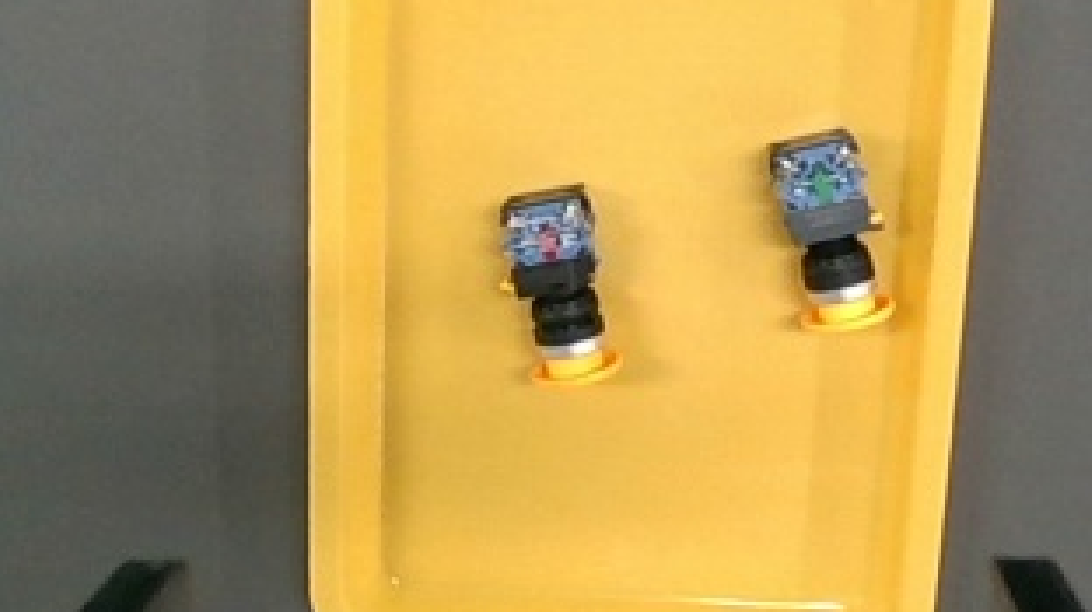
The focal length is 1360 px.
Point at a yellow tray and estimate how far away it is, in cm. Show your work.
Location: (701, 519)
Endpoints: (312, 272), (959, 305)
Span in the image = √((959 - 312)² + (305 - 272)²) = 648 px
Actual span ≈ 26.1 cm
Depth = focal length · actual span / span in the image = 1360 · 26.1 / 648 = 54.8 cm
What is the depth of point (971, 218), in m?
0.538
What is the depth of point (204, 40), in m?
0.560
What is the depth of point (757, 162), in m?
0.564
